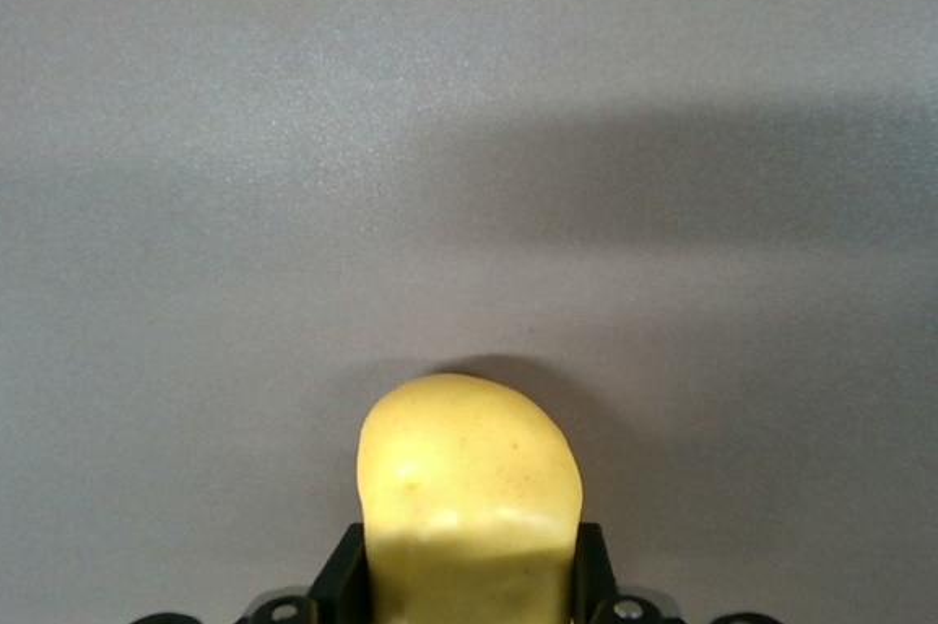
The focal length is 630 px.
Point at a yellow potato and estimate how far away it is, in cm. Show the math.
Location: (469, 470)
Edges: (366, 551), (574, 551)
Apparent span = 574 - 366 = 208 px
Physical span ≈ 4.5 cm
Distance from the camera = focal length · physical span / apparent span = 630 · 4.5 / 208 = 13.6 cm
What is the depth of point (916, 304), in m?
0.15
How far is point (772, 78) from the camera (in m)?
0.14
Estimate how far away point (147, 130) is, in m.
0.15
